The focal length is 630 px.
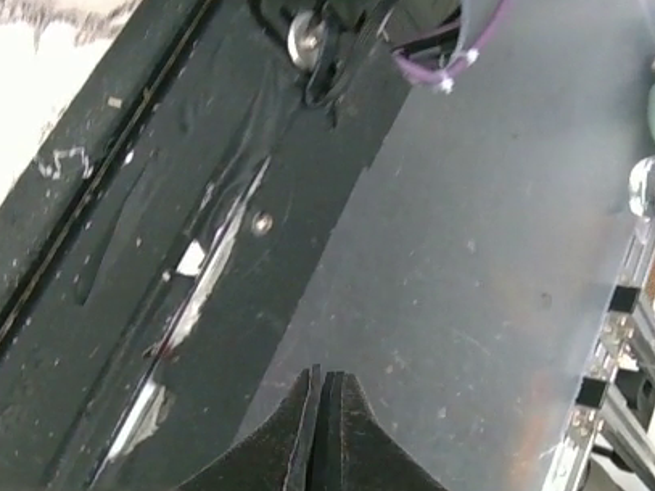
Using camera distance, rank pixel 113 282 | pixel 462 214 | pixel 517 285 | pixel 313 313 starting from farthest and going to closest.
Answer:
pixel 517 285 → pixel 462 214 → pixel 313 313 → pixel 113 282

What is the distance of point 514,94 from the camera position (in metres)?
0.487

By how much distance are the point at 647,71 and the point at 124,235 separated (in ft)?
1.966

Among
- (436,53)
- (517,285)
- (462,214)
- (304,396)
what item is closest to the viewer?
(304,396)

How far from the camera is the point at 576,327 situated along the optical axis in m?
0.602

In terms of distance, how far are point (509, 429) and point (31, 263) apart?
415 millimetres

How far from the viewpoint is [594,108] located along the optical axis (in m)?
0.585

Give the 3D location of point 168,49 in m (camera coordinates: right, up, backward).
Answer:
(-0.070, 0.086, -0.292)

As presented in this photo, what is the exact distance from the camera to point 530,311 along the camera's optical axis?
21.04 inches

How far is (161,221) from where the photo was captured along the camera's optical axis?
0.962 feet

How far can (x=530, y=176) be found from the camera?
0.514 m

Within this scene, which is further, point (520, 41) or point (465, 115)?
point (520, 41)

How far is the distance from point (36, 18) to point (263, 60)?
0.108m

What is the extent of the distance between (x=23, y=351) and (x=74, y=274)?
3.7cm

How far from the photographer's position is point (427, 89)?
414 mm

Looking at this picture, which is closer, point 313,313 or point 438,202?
point 313,313

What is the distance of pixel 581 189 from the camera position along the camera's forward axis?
22.93 inches

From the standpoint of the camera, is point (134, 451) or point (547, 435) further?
point (547, 435)

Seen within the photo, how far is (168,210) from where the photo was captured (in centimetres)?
29.6

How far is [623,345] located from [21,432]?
60.1 centimetres

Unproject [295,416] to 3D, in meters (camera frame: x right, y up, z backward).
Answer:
(-0.006, -0.030, -0.108)

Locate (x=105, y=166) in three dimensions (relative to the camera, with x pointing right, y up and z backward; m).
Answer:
(-0.094, 0.033, -0.275)

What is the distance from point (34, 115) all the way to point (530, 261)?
0.400m
